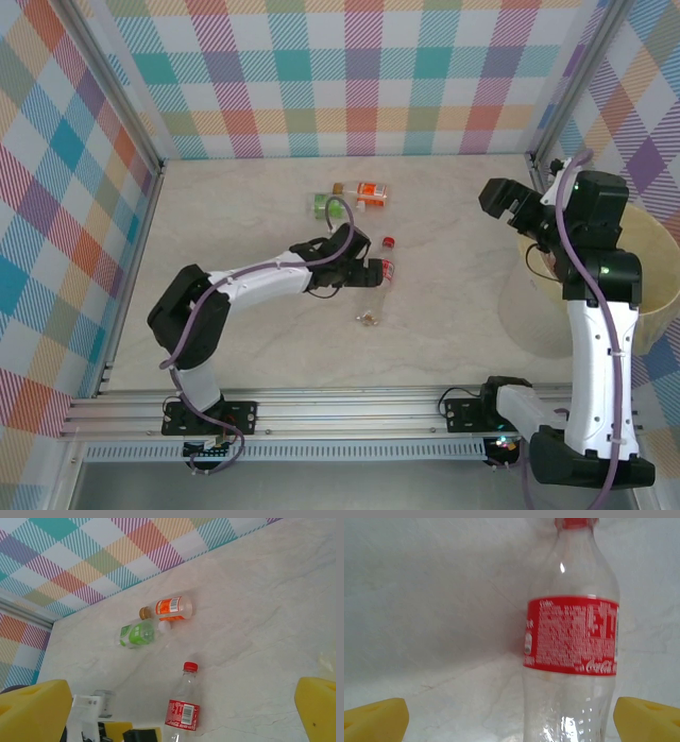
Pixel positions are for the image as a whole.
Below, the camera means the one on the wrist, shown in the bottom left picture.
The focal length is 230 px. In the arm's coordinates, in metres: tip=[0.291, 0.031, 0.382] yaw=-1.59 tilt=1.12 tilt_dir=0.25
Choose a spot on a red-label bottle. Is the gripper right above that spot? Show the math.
Red-label bottle: pixel (182, 710)
Where the gripper would land: (294, 738)
Error right in the picture: about -0.174 m
Error up in the picture: about 0.050 m
Picture right, in the arm's axes = (cos(yaw), sin(yaw)) = (cos(-1.59), sin(-1.59)) = (-0.019, -1.000)
Picture up, in the arm's axes = (-sin(yaw), cos(yaw)) = (1.000, -0.019)
Move = error right * picture right + error up * picture up = -0.174 * (-0.019, -1.000) + 0.050 * (1.000, -0.019) = (0.053, 0.173) m
Target = tip + move = (0.291, 0.031) + (0.053, 0.173) = (0.344, 0.204) m
Length of the move = sqrt(0.053^2 + 0.173^2) = 0.181 m
Lined up (within 0.02 m)? 0.181 >= 0.02, so no
